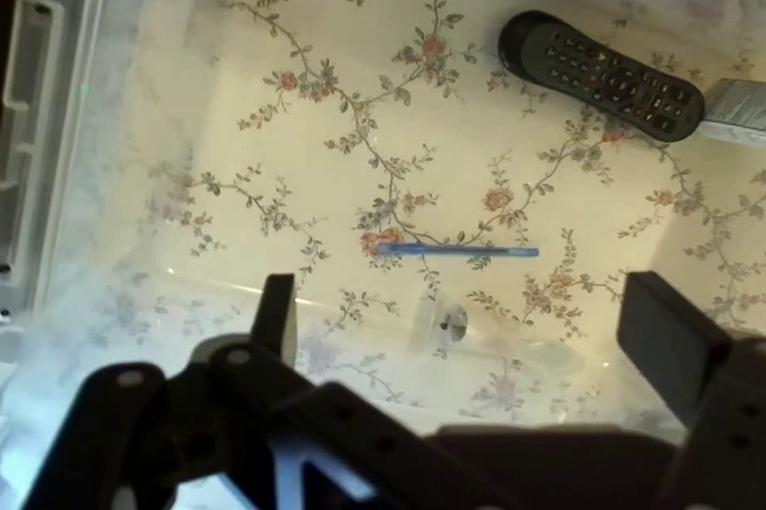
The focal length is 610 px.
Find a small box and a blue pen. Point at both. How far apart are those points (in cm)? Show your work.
Small box: pixel (760, 110), depth ≈ 45.1 cm
Blue pen: pixel (457, 249), depth ≈ 55.2 cm
Offset in the image plane ≈ 23.3 cm
Depth offset = 55.2 - 45.1 = 10.1 cm
Distance = √(offset in the image plane² + depth offset²) = √(23.3² + 10.1²) = 25.4 cm
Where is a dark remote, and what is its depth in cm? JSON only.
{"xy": [599, 76], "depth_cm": 48.3}
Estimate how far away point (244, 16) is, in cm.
47.1
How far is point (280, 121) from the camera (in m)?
0.499
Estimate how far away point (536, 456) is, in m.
0.091
